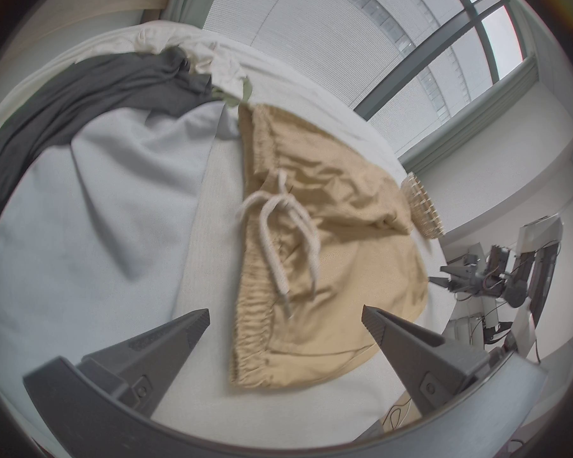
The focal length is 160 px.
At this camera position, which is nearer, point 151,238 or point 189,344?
point 189,344

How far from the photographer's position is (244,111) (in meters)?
0.192

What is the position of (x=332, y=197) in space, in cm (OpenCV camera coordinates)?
(5.3, -3.6, 18.3)

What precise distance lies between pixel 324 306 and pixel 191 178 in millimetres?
170

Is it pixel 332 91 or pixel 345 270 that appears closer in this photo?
pixel 345 270

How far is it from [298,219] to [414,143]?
2.007 metres

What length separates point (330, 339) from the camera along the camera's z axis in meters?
0.141

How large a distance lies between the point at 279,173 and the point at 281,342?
14.7cm

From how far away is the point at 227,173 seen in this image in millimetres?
164

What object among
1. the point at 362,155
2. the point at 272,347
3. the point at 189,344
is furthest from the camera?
the point at 362,155

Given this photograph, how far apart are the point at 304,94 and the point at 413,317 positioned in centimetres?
68.2

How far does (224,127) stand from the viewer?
170 mm

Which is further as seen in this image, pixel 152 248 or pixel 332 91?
pixel 332 91

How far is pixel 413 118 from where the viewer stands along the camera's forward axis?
1.099 metres

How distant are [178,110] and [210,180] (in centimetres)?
8.3

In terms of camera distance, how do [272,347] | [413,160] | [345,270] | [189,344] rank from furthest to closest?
[413,160] → [345,270] → [272,347] → [189,344]

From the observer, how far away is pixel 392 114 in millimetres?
1089

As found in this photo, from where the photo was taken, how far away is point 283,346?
0.116 m

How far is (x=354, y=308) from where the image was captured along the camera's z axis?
0.560 feet

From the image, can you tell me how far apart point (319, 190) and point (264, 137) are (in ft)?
0.295

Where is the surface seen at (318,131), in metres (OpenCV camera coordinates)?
(0.069, -0.206, 0.313)

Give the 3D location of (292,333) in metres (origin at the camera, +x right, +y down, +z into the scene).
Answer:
(0.006, 0.088, 0.124)

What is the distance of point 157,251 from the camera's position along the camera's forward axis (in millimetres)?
89
